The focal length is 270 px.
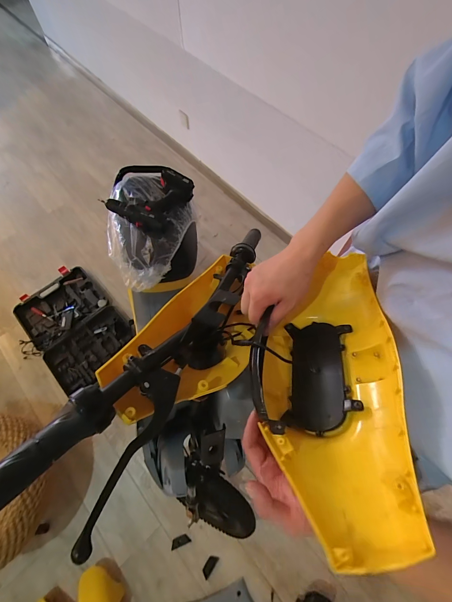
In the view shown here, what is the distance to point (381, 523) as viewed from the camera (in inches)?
9.88

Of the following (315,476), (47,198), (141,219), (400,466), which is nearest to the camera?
(400,466)

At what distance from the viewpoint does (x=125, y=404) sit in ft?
1.080

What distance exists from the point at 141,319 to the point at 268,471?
896 millimetres

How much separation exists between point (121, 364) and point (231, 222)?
5.195 feet

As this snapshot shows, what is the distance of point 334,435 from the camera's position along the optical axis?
1.044 feet

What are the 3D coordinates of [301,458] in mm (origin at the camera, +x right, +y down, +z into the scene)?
(85, 177, 304)

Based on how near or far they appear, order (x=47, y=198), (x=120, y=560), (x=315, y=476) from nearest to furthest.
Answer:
(x=315, y=476) < (x=120, y=560) < (x=47, y=198)

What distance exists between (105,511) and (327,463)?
1.156 m

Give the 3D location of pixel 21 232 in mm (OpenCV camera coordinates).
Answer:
(-1203, -404, 1589)

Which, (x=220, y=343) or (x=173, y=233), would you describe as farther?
(x=173, y=233)

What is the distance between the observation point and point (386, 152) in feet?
1.122

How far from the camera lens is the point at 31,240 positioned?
1.606m

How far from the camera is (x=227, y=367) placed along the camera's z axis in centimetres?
42.7

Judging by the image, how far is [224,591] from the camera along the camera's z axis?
989 mm

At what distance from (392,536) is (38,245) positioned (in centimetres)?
194.3

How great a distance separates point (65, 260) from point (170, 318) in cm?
140.3

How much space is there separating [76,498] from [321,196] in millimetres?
1759

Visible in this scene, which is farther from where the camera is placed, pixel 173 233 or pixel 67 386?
pixel 67 386

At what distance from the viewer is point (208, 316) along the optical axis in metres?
0.408

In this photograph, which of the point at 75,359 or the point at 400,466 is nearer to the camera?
the point at 400,466

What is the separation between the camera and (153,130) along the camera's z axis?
2007mm

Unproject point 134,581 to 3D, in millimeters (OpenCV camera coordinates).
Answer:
(-338, 1033, 996)
